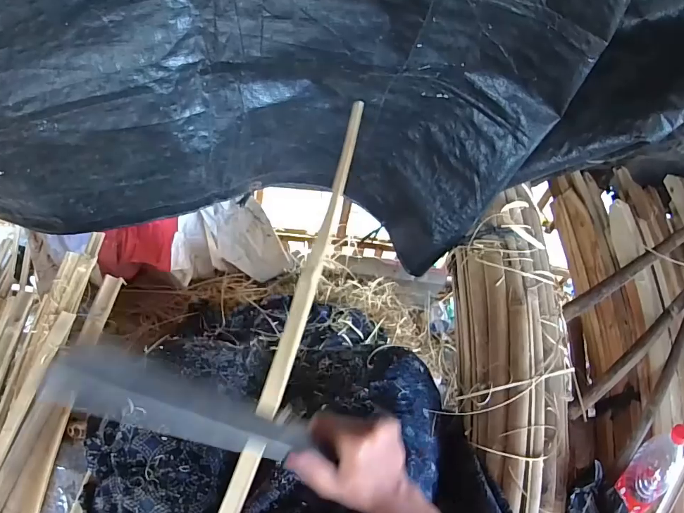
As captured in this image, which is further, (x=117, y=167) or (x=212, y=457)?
(x=117, y=167)

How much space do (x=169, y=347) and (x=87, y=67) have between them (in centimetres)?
42.8

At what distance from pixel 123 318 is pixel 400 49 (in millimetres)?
994

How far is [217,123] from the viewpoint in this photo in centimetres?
64.6

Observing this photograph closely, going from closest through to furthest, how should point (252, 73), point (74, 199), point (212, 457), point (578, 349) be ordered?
point (212, 457) → point (252, 73) → point (74, 199) → point (578, 349)

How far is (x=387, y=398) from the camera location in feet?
1.922

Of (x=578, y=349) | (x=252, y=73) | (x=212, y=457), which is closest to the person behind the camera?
(x=212, y=457)

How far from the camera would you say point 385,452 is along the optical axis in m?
0.399

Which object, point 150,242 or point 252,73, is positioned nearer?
point 252,73

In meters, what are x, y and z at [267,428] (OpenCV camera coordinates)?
(-0.060, 0.147, 0.346)

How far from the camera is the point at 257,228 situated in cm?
113.2

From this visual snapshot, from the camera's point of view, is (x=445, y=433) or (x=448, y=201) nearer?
(x=445, y=433)

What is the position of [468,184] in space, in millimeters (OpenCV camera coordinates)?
(214, -120, 694)

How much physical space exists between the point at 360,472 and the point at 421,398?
0.253 m

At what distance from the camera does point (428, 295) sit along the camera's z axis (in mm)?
1346

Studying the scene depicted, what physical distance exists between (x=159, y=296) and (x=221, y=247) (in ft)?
0.818

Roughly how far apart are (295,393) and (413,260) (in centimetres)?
32.6

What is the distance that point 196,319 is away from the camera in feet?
3.562

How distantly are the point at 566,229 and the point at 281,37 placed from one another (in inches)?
28.51

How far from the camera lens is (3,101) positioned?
1.443 ft

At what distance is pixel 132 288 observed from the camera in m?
1.156

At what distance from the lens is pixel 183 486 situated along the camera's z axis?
43.8 centimetres

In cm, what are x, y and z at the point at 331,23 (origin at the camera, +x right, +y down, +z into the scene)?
(0.3, -30.6, 51.3)
